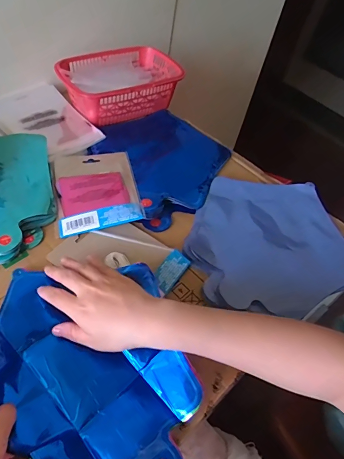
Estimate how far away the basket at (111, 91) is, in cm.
65.5
